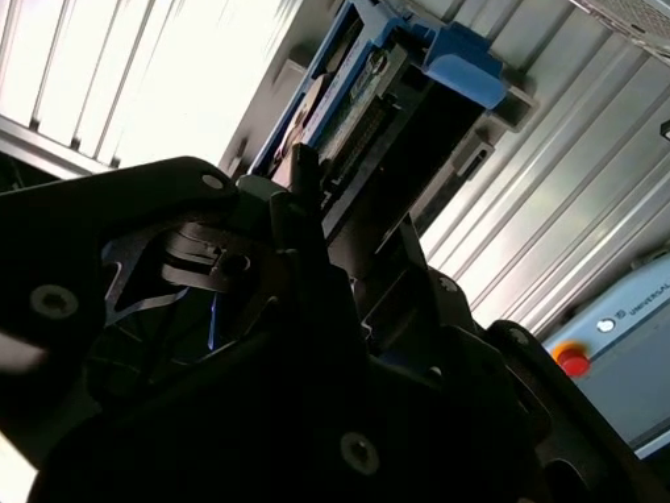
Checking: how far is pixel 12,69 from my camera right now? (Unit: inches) roughly 17.1 inches
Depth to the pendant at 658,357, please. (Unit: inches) roughly 22.8 inches
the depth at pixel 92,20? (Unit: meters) roughly 0.415 meters
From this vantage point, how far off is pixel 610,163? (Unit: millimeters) roughly 495 millimeters
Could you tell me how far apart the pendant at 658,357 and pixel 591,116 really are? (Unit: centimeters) roughly 28.4 centimeters
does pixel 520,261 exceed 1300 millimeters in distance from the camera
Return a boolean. false
